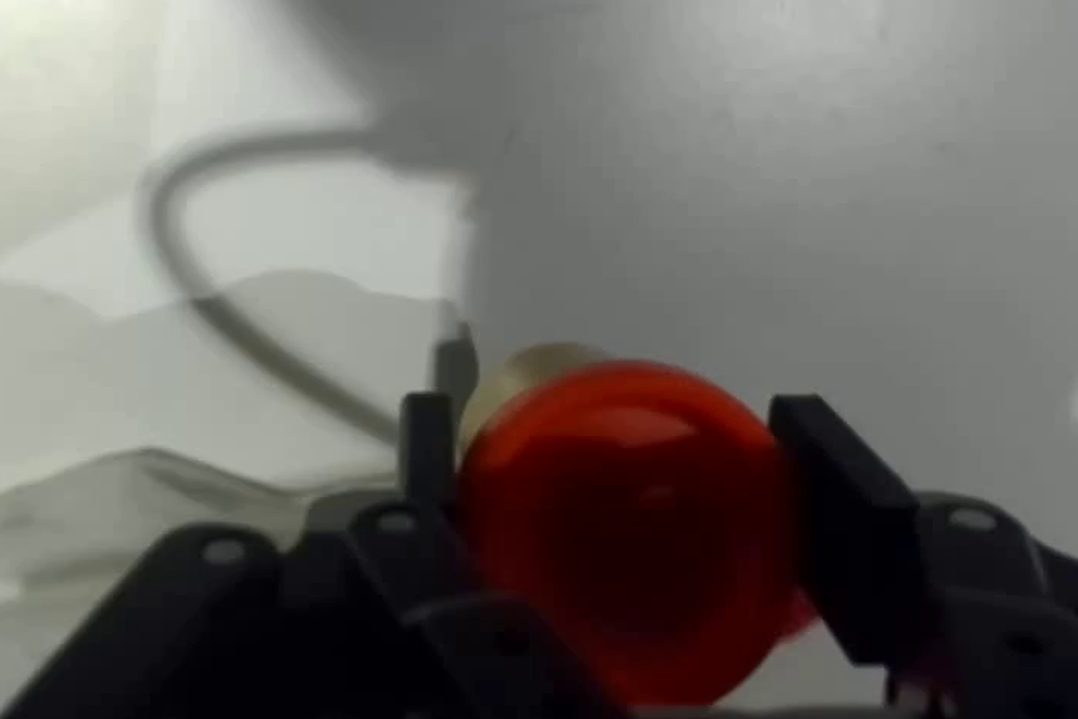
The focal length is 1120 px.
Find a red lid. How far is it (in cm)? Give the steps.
Pixel: (627, 494)
Edge pixels: (513, 401), (776, 638)
Span in pixels = sqrt((776 - 513)^2 + (638 - 401)^2) = 354 px
Actual span ≈ 5.0 cm
Depth = focal length * actual span / span in pixels = 1120 * 5.0 / 354 = 15.8 cm
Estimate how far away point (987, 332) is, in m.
0.27
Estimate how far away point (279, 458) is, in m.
0.27
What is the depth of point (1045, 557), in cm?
12.9
